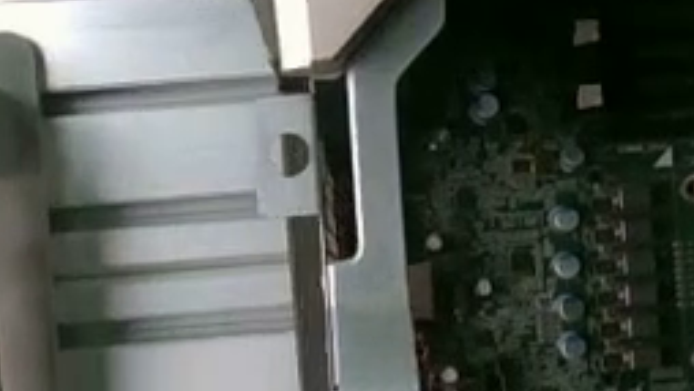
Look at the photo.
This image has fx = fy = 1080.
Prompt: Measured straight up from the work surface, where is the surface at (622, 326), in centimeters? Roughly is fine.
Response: 2 cm.

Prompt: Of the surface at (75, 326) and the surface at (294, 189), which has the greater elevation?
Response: The surface at (294, 189).

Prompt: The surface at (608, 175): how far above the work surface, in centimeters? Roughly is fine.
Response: 2 cm.

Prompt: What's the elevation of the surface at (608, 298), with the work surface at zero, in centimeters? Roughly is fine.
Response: 2 cm.

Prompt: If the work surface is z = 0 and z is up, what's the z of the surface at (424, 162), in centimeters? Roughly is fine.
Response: 2 cm.

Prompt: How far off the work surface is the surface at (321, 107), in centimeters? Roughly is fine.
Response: 15 cm.

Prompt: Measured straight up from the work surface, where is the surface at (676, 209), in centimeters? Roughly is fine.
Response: 2 cm.

